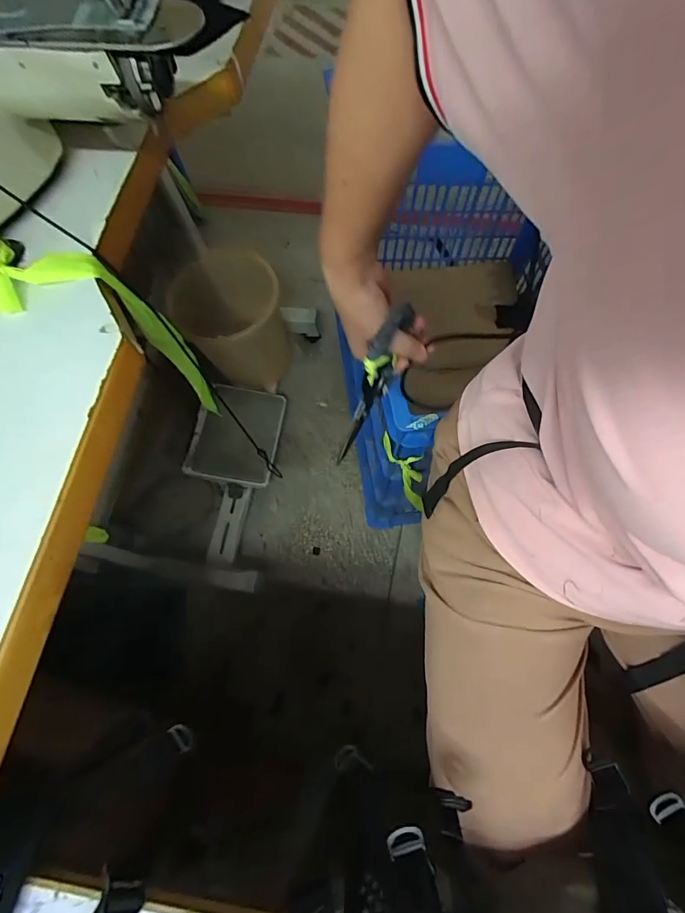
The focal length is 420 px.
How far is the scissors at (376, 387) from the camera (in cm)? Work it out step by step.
Edges: (403, 303), (340, 462)
True size across the line of sight ~ 18.7 cm
Size in pixels = sqrt((403 - 340)**2 + (462 - 303)**2) = 171 px
Depth = focal length * true size / size in pixels = 420 * 18.7 / 171 = 45.9 cm
